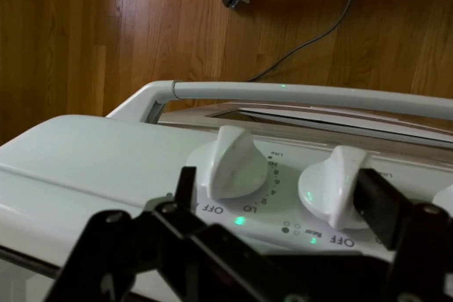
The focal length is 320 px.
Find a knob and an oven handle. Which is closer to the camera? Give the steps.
Knob: at (228, 159), depth: about 18.3 cm
Oven handle: at (140, 109), depth: about 31.6 cm
Comparison: 18.3 < 31.6
Answer: knob
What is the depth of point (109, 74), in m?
1.25
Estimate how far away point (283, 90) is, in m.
0.28
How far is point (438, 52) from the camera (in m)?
0.90
